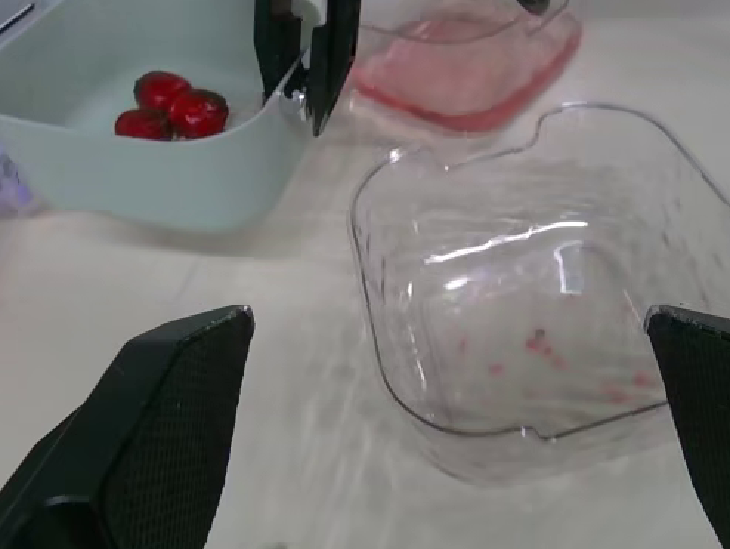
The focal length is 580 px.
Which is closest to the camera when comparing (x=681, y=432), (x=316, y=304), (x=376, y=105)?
(x=681, y=432)

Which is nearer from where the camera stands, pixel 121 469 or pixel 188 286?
pixel 121 469

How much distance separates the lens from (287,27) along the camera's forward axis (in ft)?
0.943

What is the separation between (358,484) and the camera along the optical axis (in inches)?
9.83

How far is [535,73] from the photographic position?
396 mm

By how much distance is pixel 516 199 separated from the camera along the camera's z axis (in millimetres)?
330

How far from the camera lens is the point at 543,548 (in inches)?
8.42

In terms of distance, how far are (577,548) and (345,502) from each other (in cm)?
9.4

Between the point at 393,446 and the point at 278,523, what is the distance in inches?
2.30

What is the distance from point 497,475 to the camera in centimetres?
23.6

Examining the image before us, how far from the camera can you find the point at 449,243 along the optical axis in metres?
0.323

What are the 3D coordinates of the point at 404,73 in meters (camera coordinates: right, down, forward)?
(0.029, -0.145, 0.422)

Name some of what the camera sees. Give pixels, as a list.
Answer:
- colander (130,178)

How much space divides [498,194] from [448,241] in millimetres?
43

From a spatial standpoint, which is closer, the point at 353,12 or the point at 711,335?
the point at 711,335

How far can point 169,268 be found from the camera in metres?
0.371

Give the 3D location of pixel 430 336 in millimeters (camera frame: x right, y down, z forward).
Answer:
(33, 31, 288)

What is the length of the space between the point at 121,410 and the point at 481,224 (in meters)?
0.280
